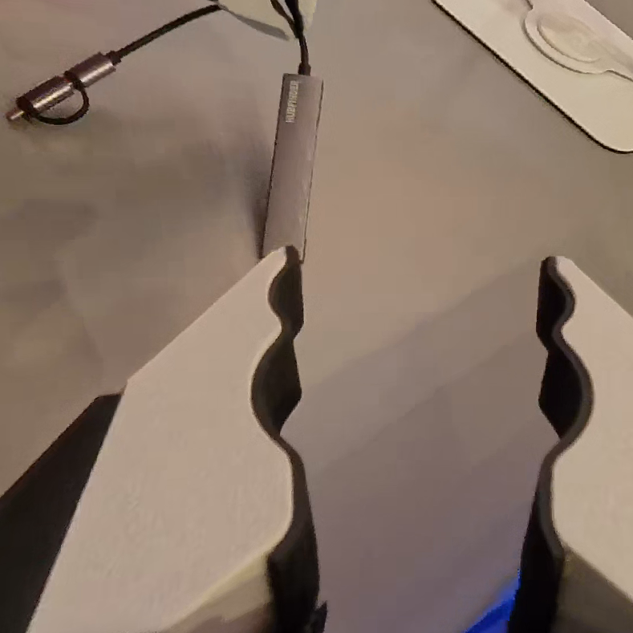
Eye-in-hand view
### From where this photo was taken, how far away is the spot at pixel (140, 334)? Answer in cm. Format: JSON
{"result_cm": 30.7}

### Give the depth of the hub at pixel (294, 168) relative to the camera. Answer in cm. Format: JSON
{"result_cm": 35.3}

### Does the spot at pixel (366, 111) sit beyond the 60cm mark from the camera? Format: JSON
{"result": false}

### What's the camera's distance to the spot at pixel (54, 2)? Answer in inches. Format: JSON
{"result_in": 16.4}

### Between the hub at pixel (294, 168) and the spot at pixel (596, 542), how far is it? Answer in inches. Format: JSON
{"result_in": 12.1}

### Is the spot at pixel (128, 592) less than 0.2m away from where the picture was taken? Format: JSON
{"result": true}

